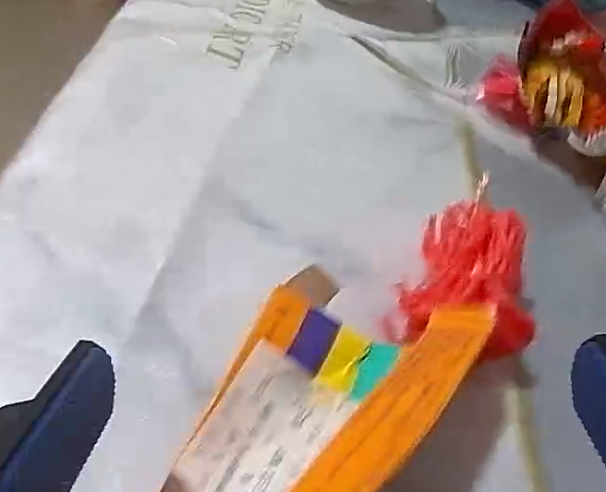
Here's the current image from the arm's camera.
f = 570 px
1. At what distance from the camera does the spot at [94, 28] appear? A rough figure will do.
About 165 centimeters from the camera.
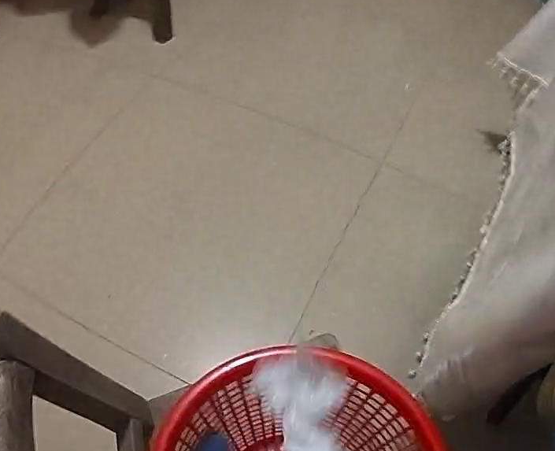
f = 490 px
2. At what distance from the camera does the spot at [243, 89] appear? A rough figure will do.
About 115 centimeters from the camera.
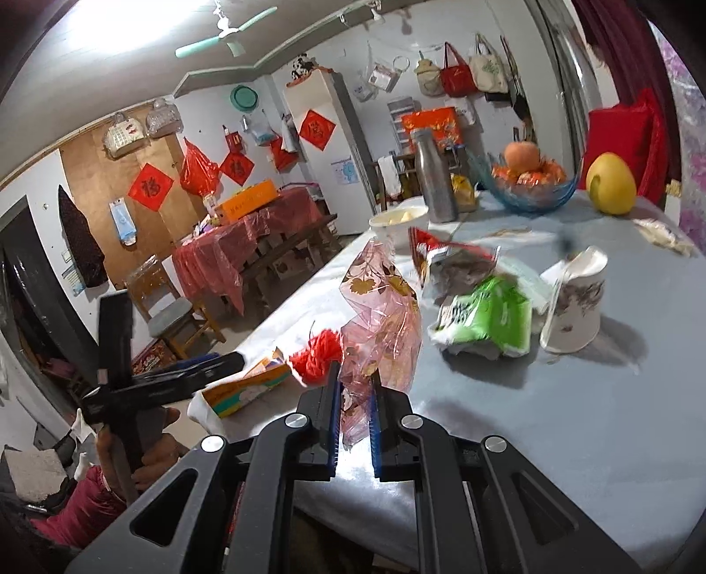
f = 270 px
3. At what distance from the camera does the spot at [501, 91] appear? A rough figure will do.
About 143 centimeters from the camera.
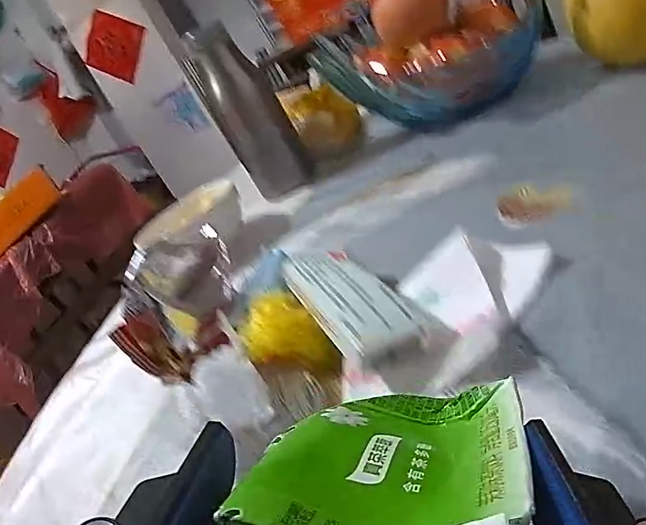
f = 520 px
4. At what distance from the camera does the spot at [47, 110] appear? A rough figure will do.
About 272 centimeters from the camera.
